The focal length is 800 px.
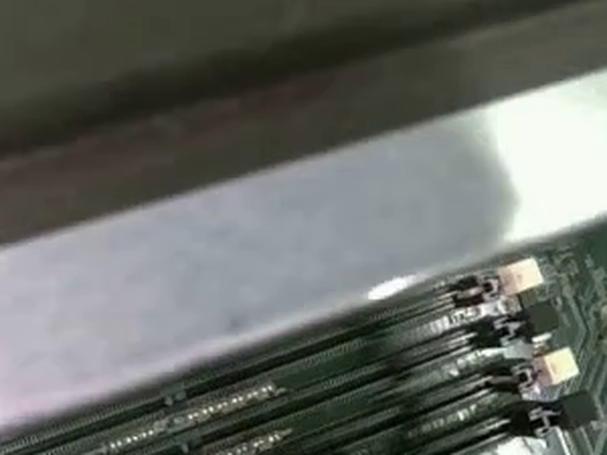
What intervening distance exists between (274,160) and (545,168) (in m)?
0.01

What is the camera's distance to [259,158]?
0.111ft

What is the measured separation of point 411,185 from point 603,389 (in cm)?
17.8

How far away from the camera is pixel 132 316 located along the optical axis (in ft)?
0.10

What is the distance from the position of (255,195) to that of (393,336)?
0.16 meters

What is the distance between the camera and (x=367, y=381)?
18.3cm

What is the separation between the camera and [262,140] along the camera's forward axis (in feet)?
0.11

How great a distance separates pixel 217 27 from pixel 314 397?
15.4 cm

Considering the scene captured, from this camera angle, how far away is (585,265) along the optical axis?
19.9 centimetres

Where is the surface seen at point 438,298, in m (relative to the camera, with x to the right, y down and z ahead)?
(0.031, 0.016, 0.188)

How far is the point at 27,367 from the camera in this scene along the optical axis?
0.099ft

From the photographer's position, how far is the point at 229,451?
0.577 ft

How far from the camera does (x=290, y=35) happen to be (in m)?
0.04

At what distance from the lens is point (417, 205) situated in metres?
0.03

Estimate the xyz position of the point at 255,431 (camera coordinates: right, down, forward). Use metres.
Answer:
(-0.010, 0.044, 0.177)

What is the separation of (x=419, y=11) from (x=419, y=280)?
0.01 m

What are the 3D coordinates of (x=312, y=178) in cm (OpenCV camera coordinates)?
(0.0, -0.2, 3.4)
